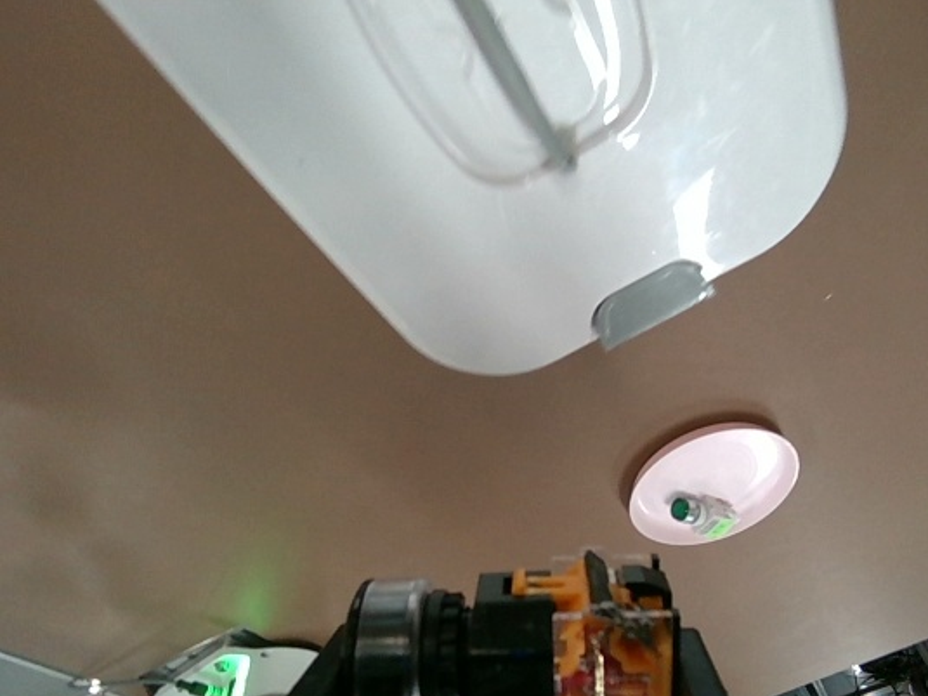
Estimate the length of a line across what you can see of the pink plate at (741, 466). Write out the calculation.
Physical size ≈ 18.3 cm
Edge pixels: (630, 510), (796, 455)
Size in pixels = sqrt((796 - 630)^2 + (510 - 455)^2) = 175 px
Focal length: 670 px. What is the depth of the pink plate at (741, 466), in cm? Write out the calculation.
Depth = focal length * physical size / size in pixels = 670 * 18.3 / 175 = 70.1 cm
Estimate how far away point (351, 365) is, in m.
0.529
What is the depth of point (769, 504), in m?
0.754
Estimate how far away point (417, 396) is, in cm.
56.5
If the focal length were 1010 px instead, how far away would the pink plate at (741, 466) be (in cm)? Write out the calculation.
Depth = focal length * physical size / size in pixels = 1010 * 18.3 / 175 = 105.6 cm
